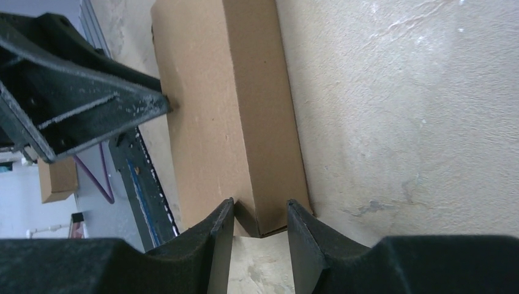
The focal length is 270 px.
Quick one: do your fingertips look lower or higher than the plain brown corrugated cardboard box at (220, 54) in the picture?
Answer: lower
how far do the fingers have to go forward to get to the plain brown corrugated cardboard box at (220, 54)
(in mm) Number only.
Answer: 62
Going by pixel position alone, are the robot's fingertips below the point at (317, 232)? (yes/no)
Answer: no
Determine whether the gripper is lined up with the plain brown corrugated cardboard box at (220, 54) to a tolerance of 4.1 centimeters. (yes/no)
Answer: no
